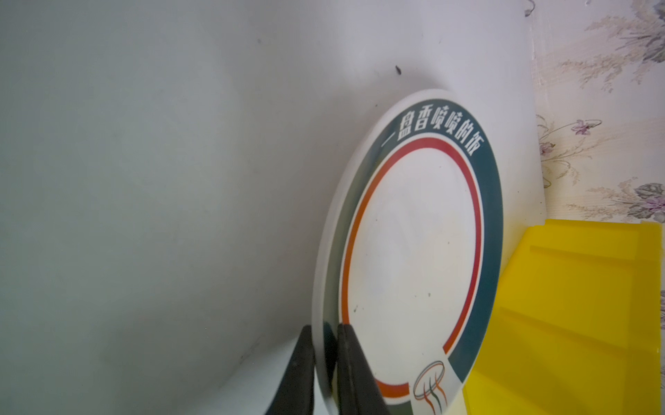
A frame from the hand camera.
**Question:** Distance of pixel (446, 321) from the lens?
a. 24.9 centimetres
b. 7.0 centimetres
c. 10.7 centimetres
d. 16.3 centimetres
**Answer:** d

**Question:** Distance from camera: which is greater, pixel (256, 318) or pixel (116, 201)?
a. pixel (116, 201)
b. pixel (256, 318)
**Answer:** b

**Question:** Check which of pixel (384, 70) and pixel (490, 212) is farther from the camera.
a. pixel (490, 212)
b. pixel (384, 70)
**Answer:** a

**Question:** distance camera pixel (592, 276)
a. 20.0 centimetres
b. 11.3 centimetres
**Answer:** a

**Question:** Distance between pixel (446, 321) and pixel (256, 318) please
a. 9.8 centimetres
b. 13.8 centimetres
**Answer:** b

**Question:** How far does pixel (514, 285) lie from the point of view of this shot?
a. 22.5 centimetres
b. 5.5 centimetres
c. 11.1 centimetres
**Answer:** a

